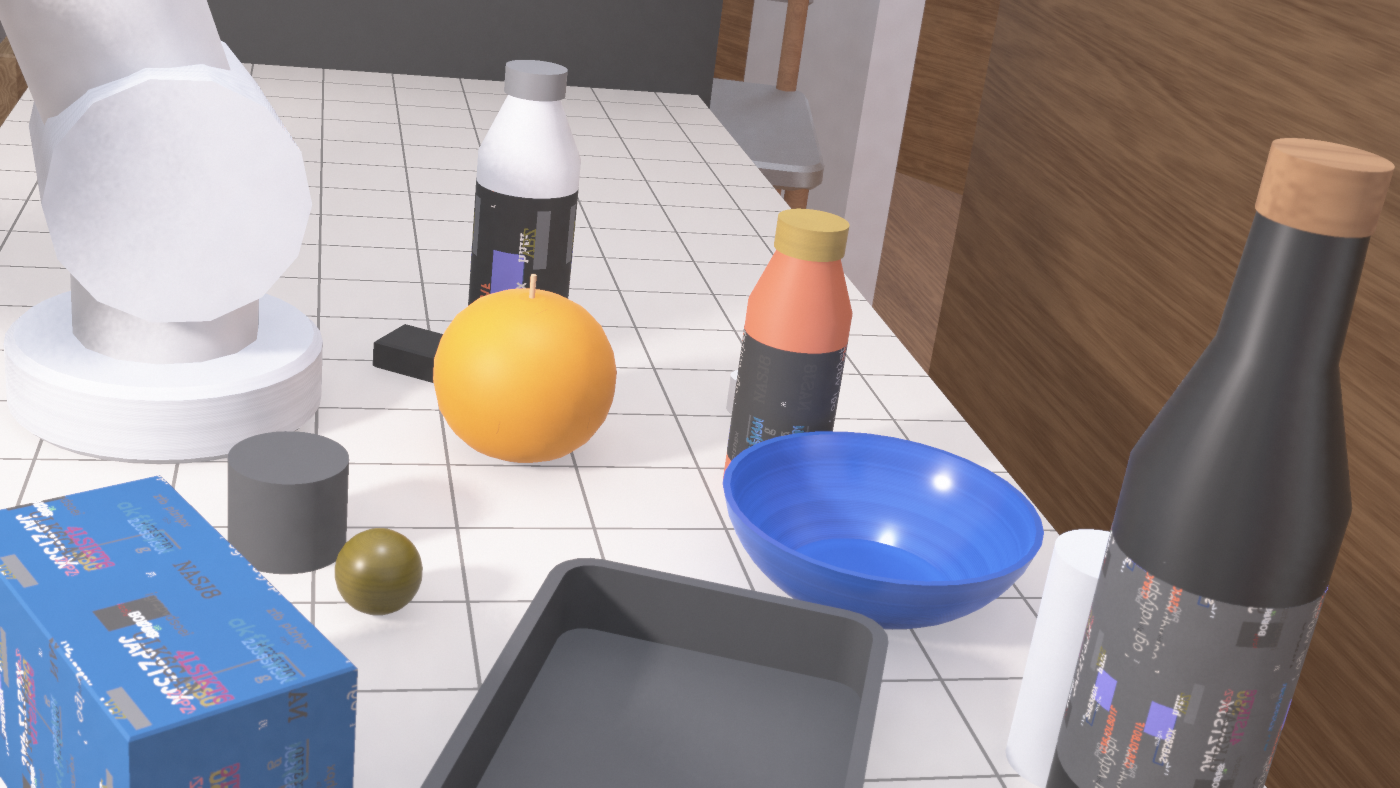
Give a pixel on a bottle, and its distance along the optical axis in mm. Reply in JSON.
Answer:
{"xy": [1231, 506], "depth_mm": 414}

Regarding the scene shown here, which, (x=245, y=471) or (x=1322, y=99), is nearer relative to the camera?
(x=245, y=471)

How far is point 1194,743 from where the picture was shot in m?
0.44

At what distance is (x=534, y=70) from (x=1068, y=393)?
0.66 metres

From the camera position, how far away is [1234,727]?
1.436 ft

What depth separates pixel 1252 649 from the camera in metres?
0.43

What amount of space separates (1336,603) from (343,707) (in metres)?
0.71

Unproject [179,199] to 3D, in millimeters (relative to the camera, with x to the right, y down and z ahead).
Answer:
(-205, -77, 626)

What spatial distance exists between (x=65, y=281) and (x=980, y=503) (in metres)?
0.49

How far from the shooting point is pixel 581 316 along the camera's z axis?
68.5 centimetres

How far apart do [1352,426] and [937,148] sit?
105.55 inches

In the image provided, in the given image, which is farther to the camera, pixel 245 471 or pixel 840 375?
pixel 840 375

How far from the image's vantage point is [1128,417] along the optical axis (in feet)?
3.91

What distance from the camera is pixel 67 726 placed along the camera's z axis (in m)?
0.41

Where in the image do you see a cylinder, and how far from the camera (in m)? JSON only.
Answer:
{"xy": [288, 501], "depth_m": 0.583}

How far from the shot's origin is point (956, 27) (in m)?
3.45

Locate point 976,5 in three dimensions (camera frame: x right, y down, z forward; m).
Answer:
(0.592, -0.832, 3.402)

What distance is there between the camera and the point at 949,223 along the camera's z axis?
10.875 feet
